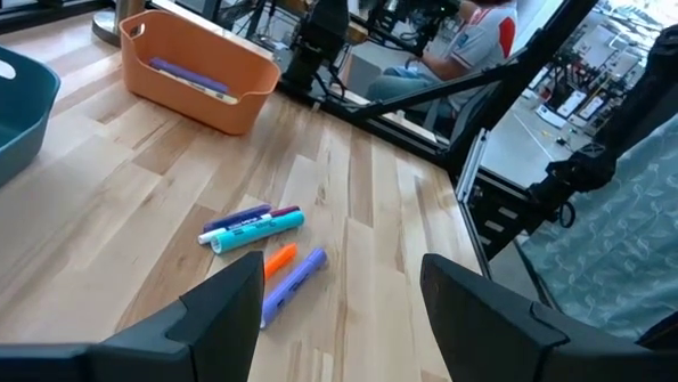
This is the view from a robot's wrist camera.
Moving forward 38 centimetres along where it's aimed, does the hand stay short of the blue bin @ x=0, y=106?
No
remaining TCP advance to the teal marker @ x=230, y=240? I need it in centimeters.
23.5 centimetres
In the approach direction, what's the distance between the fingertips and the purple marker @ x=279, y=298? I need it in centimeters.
19.3 centimetres
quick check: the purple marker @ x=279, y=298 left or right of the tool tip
Left
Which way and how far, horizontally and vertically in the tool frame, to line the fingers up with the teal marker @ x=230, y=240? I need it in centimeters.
9.4 centimetres to the left and 9.8 centimetres down
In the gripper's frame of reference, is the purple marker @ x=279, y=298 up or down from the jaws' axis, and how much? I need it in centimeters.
13.7 centimetres down
